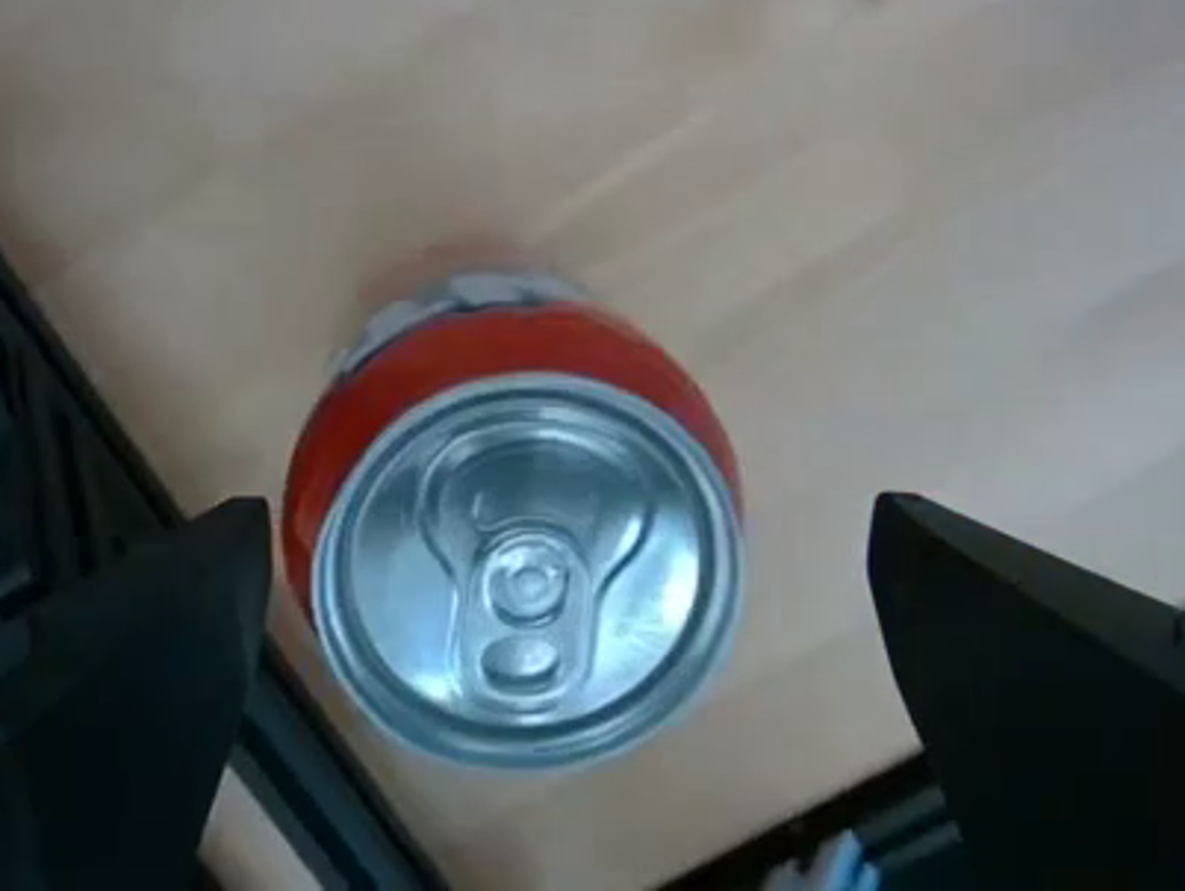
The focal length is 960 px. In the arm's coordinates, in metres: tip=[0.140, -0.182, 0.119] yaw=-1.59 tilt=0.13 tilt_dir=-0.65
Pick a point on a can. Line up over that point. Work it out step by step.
Can: at (514, 538)
Where the gripper would land: (536, 507)
Gap right in the image ≈ -0.003 m
Gap up in the image ≈ -0.004 m
Image right, in the arm's axes = (cos(yaw), sin(yaw)) = (cos(-1.59), sin(-1.59)) = (-0.019, -1.000)
Image up, in the arm's axes = (-sin(yaw), cos(yaw)) = (1.000, -0.019)
Move = gap right * image right + gap up * image up = -0.003 * (-0.019, -1.000) + (-0.004) * (1.000, -0.019) = (-0.004, 0.003) m
New position = tip + move = (0.140, -0.182) + (-0.004, 0.003) = (0.136, -0.179) m
Length of the move = sqrt((-0.004)^2 + 0.003^2) = 0.005 m
Lined up before the move (within 0.02 m)? 0.005 < 0.02, so yes
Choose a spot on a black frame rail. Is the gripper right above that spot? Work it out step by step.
Black frame rail: at (54, 494)
Where the gripper would land: (536, 507)
Gap right in the image ≈ -0.088 m
Gap up in the image ≈ -0.026 m
Image right, in the arm's axes = (cos(yaw), sin(yaw)) = (cos(-1.59), sin(-1.59)) = (-0.019, -1.000)
Image up, in the arm's axes = (-sin(yaw), cos(yaw)) = (1.000, -0.019)
Move = gap right * image right + gap up * image up = -0.088 * (-0.019, -1.000) + (-0.026) * (1.000, -0.019) = (-0.024, 0.088) m
New position = tip + move = (0.140, -0.182) + (-0.024, 0.088) = (0.116, -0.094) m
Length of the move = sqrt((-0.024)^2 + 0.088^2) = 0.091 m
Lined up (within 0.02 m)? 0.091 >= 0.02, so no
